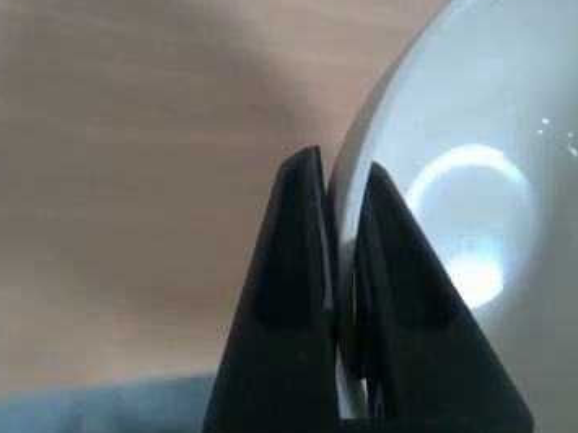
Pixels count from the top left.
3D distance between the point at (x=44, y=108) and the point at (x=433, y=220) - 5.4 inches.
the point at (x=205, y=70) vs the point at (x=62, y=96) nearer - The point at (x=62, y=96).
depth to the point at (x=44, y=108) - 7.2 inches.
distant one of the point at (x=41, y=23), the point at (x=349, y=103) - The point at (x=349, y=103).
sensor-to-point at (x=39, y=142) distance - 7.0 inches.
